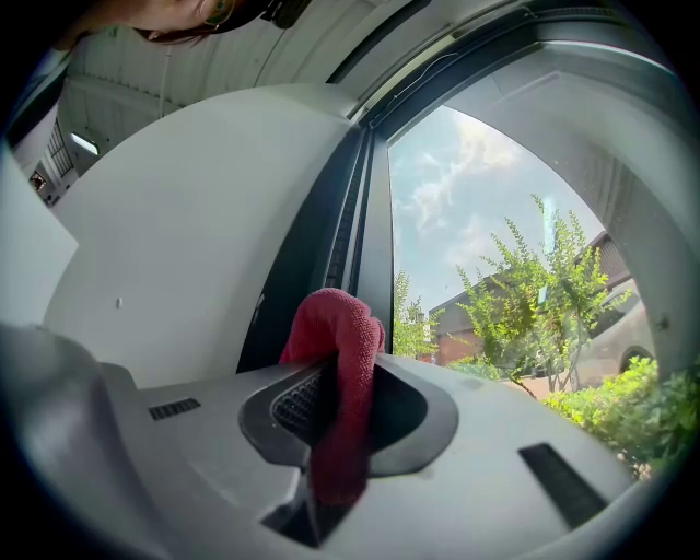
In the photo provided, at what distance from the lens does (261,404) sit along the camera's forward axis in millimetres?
44

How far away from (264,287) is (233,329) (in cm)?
4.4

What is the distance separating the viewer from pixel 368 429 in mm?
74

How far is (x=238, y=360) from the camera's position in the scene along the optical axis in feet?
0.338

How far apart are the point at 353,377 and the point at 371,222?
17.4 centimetres

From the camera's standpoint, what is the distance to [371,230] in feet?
0.643

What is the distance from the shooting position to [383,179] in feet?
0.940

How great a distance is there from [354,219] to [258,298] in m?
0.129

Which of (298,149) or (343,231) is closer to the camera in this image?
(343,231)

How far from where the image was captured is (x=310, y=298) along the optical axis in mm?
107

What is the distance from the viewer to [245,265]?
131 millimetres

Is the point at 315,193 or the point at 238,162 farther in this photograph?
the point at 315,193

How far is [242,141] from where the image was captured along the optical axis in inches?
6.28

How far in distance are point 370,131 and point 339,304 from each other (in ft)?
1.758

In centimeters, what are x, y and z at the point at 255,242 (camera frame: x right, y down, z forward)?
(-9.5, -3.2, 14.3)

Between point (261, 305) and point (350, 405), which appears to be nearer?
point (350, 405)

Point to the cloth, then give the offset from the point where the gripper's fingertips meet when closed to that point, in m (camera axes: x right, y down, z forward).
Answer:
(342, 361), offset (0.001, -0.006, -0.022)

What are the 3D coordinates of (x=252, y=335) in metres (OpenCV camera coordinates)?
(-0.082, 0.048, 0.116)
